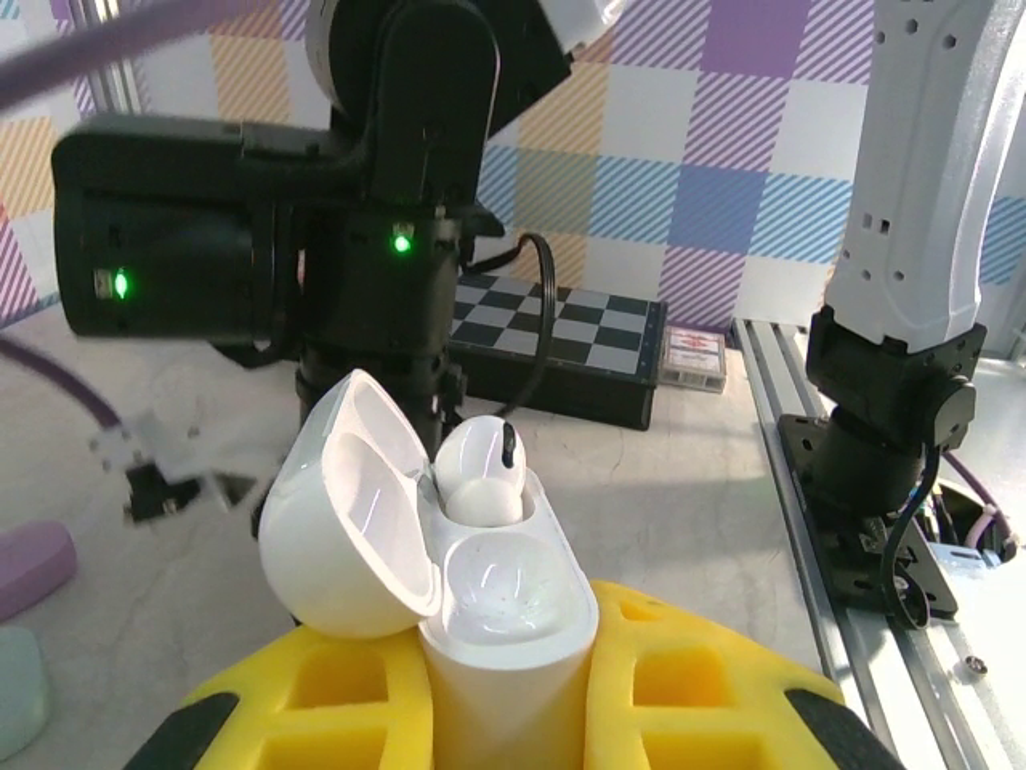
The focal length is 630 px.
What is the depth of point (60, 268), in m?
0.174
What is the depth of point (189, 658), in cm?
31.1
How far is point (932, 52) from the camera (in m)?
0.274
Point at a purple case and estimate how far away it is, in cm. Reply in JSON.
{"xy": [32, 570], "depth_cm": 32.5}
